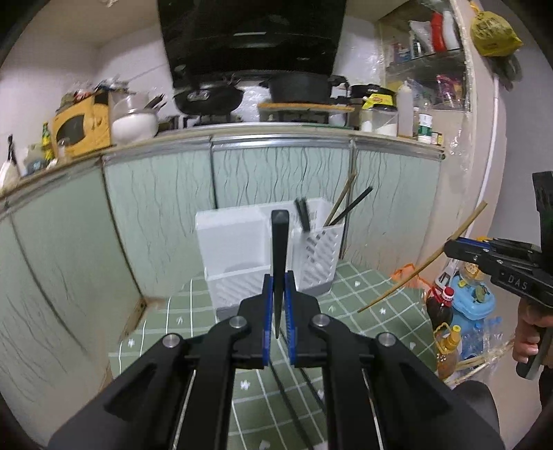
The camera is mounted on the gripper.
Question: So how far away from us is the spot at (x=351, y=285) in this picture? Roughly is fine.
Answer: Around 45cm

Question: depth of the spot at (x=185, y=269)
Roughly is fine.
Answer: Around 79cm

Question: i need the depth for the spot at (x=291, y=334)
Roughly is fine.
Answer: Around 7cm

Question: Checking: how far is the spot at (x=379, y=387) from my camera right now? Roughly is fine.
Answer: Around 5cm

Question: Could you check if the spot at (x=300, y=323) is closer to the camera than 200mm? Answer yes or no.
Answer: Yes

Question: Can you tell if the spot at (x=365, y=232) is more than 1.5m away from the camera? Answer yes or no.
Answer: No

